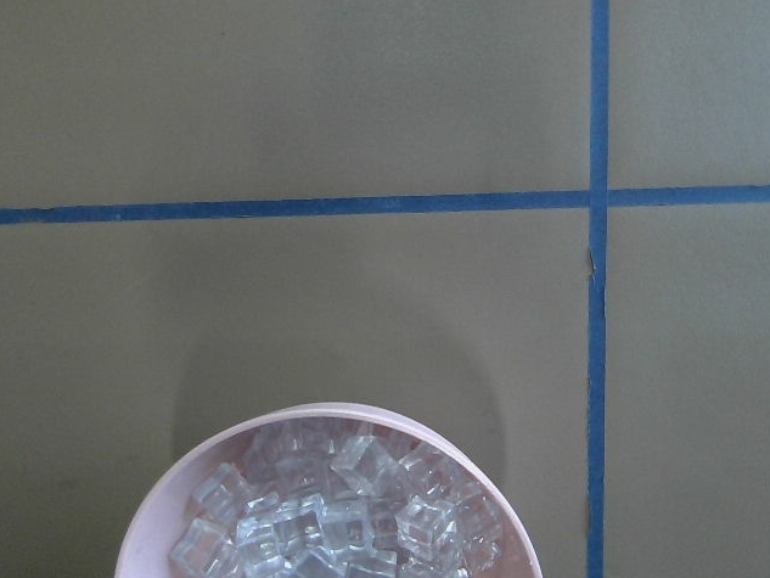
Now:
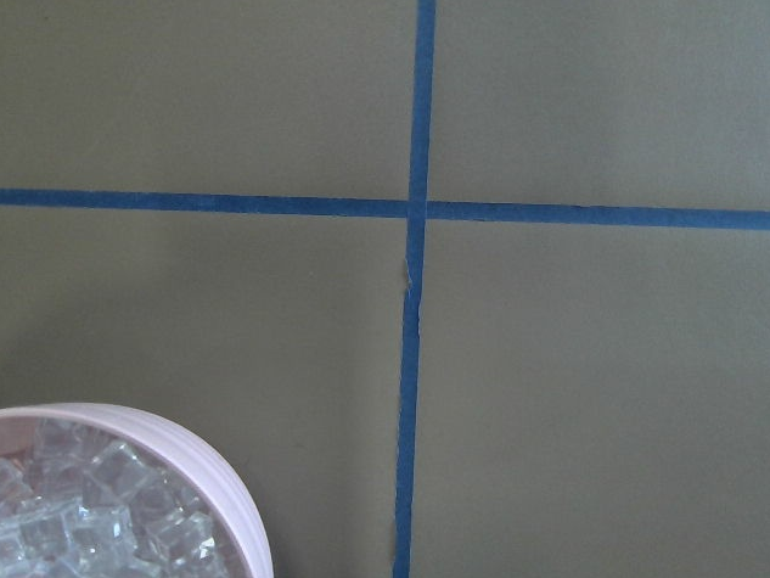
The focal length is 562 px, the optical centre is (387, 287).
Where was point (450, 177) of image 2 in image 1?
[630, 165]
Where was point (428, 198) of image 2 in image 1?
[609, 187]
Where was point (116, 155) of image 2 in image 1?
[299, 164]
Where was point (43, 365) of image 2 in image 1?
[235, 372]
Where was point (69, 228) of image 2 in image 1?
[256, 237]
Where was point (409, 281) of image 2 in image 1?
[593, 268]
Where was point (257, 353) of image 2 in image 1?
[447, 346]
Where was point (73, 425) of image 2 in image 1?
[313, 425]
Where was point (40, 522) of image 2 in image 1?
[287, 520]
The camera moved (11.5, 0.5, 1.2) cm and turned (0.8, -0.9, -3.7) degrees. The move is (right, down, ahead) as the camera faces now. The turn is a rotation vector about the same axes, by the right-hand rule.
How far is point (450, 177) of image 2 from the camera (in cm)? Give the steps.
Same point in image 1: (630, 165)
Lens distortion: small
Corrected for the turn = (630, 165) rotated by (-0.8, 0.9, 3.7) degrees = (647, 189)
Parallax in x = 647 − 450 = 197 px
Pixels from centre = 647 − 387 = 260 px
Depth = (focal length × move right − pixels from centre × move ahead) / parallax = (562 × 11.5 − 260 × 1.2) / 197 = (6463 − 312) / 197 = 6151 / 197 = 31.2 cm
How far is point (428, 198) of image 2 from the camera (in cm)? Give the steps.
Same point in image 1: (609, 187)
Lens distortion: small
Corrected for the turn = (609, 187) rotated by (-0.8, 0.9, 3.7) degrees = (625, 209)
Parallax in x = 625 − 428 = 197 px
Pixels from centre = 625 − 387 = 238 px
Depth = (focal length × move right − pixels from centre × move ahead) / parallax = (562 × 11.5 − 238 × 1.2) / 197 = (6463 − 285.6) / 197 = 6177.4 / 197 = 31.4 cm
